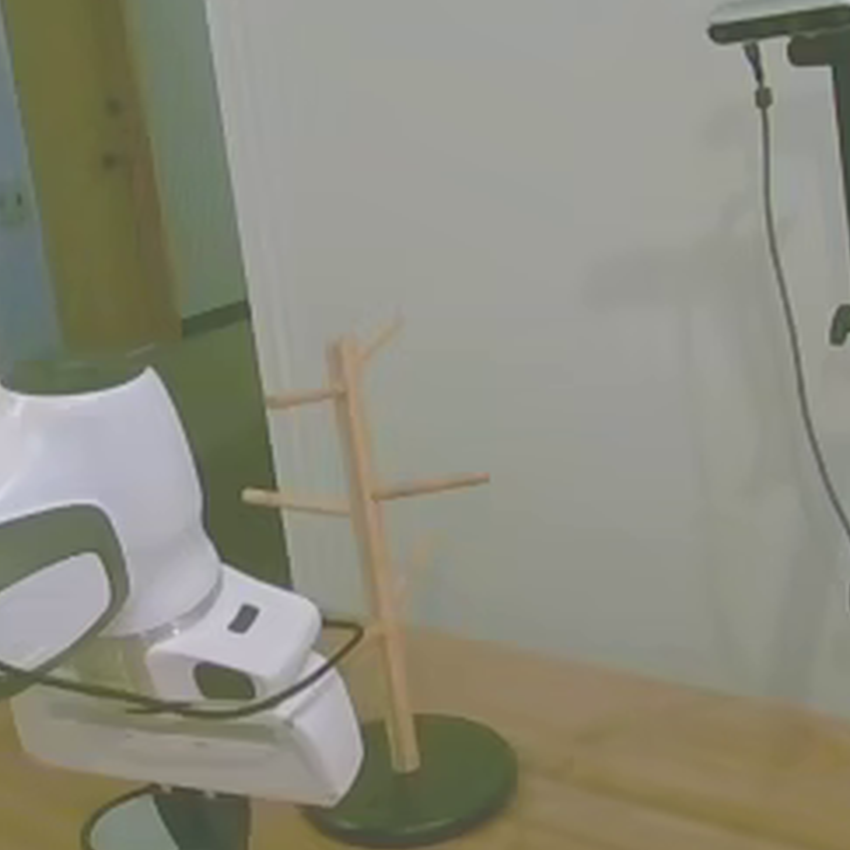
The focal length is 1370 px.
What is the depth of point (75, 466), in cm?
62.4
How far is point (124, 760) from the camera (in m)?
0.760
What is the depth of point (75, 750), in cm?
77.1
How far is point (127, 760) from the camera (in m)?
0.759
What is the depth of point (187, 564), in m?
0.678
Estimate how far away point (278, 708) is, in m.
0.684
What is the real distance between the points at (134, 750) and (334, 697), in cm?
12.5
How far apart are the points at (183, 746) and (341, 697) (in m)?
0.093
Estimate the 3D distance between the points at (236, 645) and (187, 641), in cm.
2.4
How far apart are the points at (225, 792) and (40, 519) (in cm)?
22.7
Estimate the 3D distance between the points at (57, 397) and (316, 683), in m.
0.202
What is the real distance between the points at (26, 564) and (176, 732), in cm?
18.0
